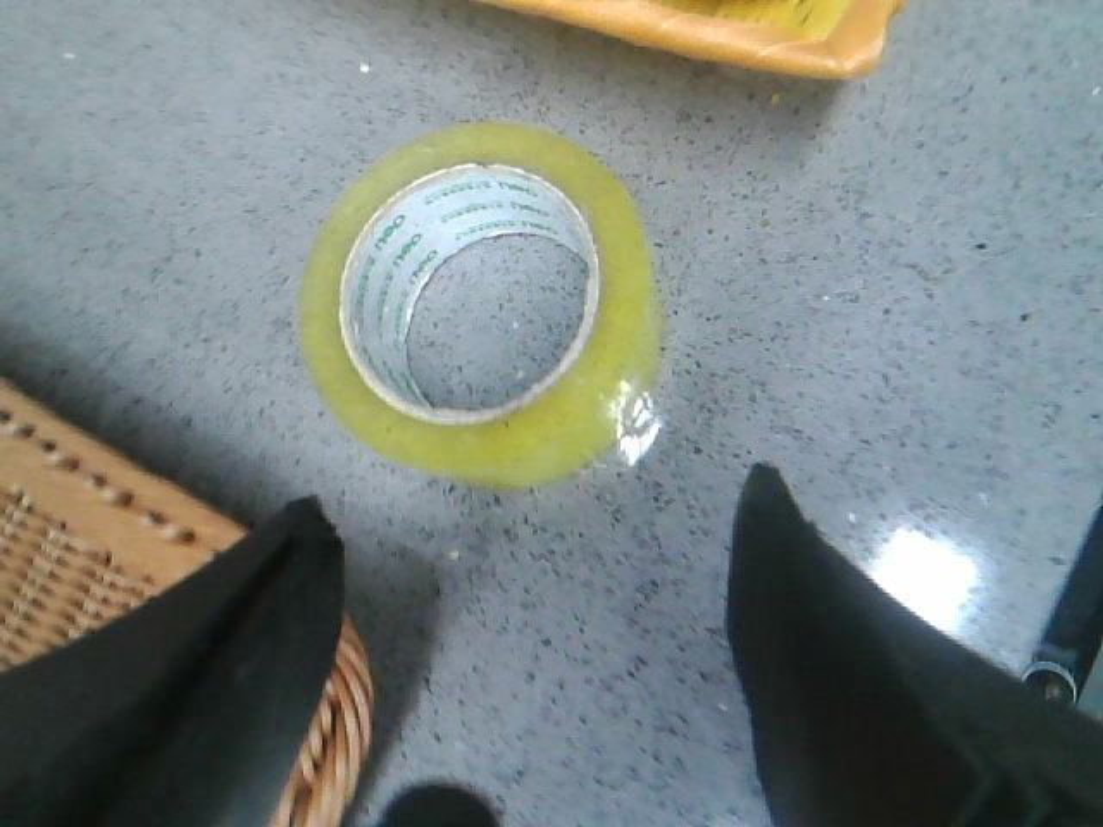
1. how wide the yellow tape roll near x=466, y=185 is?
I'd estimate 11.0 centimeters.
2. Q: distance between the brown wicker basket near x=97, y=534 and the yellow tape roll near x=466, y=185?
Straight line: 16.3 centimeters.
